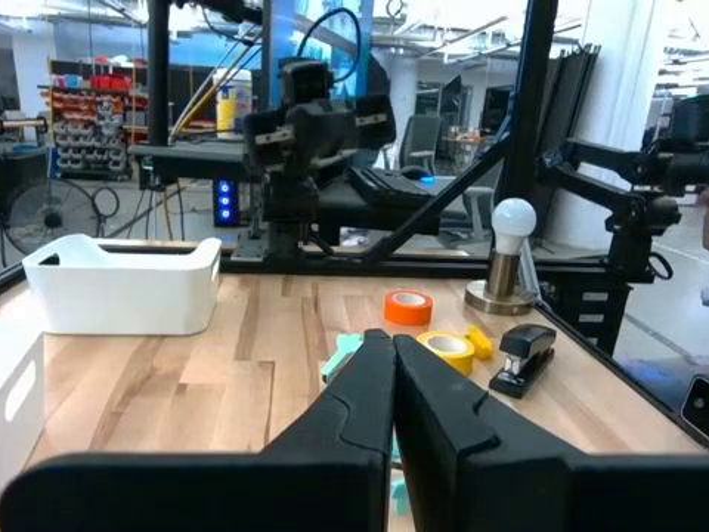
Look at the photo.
Teleop check — nudging the hand 10cm forward, would it still be short of the white bin at column 105, row 293?
Answer:
Yes
Teleop check — nudging the hand 20cm forward, would it still be short of the yellow tape roll at column 448, row 345?
Answer:
Yes
lateral delta fingertips to the white bin at column 105, row 293
(Unit: centimeters) A rough figure will do.
Answer:
Left 22cm
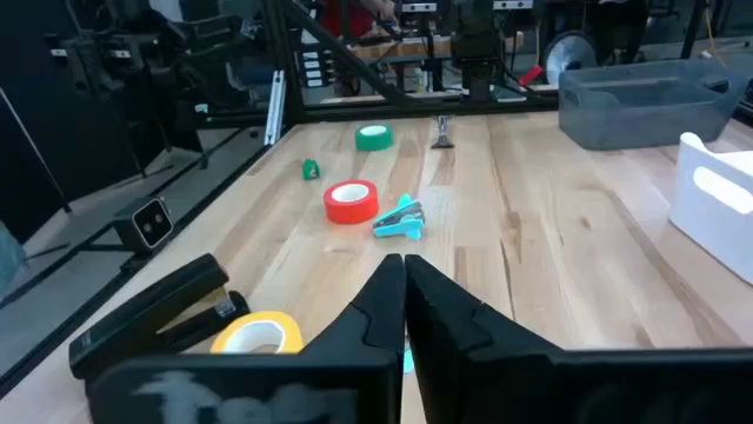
Teleop check — nudging the hand 8cm forward, would it still be short of the yellow tape roll at column 260, row 329?
Answer:
Yes
Teleop check — nudging the hand 10cm forward, would it still be short of the white bin at column 712, row 206?
Answer:
Yes
lateral delta fingertips to the yellow tape roll at column 260, row 329
(Unit: centimeters) A rough figure will do.
Answer:
Left 9cm
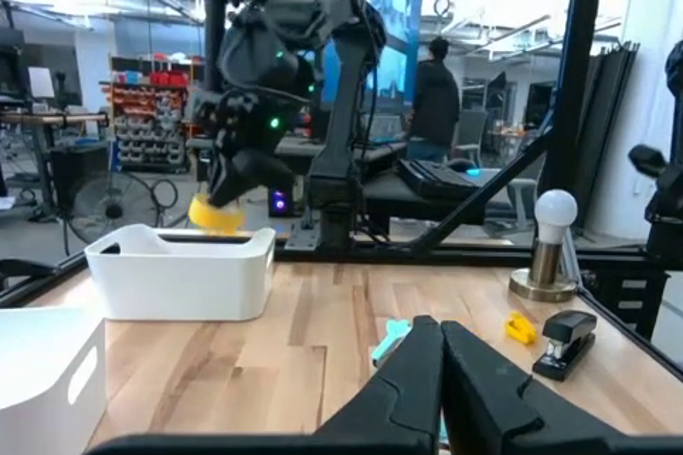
Teleop check — nudging the hand 50cm forward, would it still be short of the white bin at column 165, row 281?
Answer:
No
lateral delta fingertips to the white bin at column 165, row 281
(Unit: centimeters) A rough figure will do.
Answer:
Left 22cm
